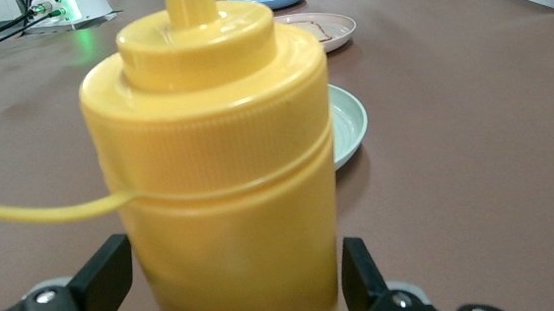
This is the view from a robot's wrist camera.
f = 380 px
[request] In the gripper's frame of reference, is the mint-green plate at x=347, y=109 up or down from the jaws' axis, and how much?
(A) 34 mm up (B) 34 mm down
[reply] (A)
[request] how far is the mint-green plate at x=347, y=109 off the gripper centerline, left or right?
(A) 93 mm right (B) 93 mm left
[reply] (A)
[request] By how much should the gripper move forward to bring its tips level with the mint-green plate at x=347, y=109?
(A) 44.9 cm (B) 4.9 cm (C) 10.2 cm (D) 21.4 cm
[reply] (D)
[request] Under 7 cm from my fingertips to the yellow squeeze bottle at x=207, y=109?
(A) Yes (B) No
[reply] (B)
